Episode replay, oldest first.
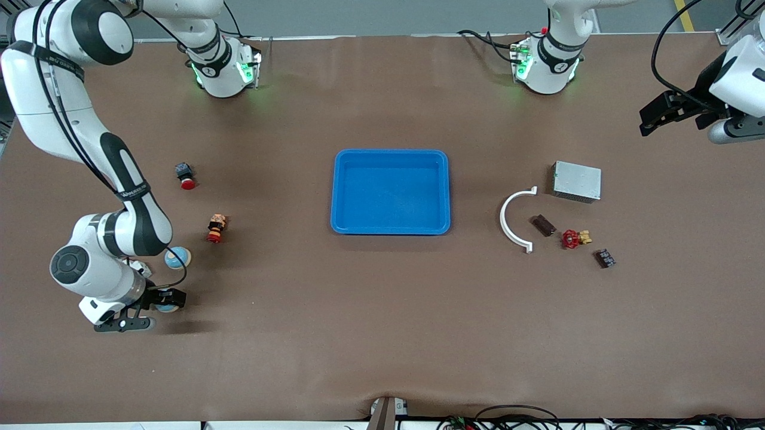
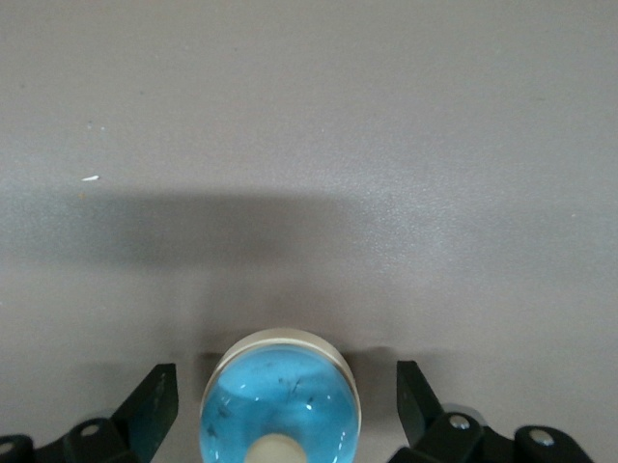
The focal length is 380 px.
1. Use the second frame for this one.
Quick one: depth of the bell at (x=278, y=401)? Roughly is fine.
Estimated at 12 centimetres.
